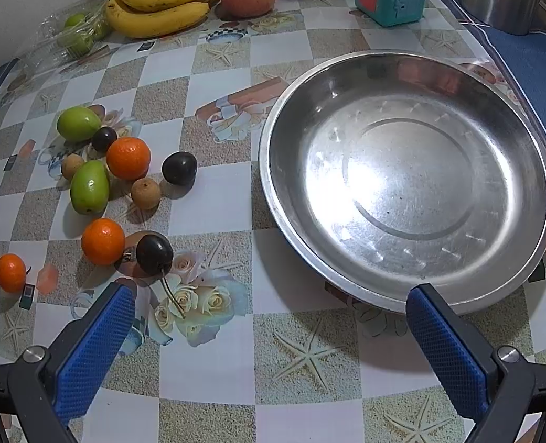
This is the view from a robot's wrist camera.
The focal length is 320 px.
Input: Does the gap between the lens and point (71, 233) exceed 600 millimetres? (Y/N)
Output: N
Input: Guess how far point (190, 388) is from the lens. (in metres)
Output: 0.189 metres
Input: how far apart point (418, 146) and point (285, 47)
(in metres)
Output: 0.183 metres
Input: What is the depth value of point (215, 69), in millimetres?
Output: 313 millimetres
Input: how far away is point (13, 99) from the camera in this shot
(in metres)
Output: 0.373 metres
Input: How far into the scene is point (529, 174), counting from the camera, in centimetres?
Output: 19.8 centimetres
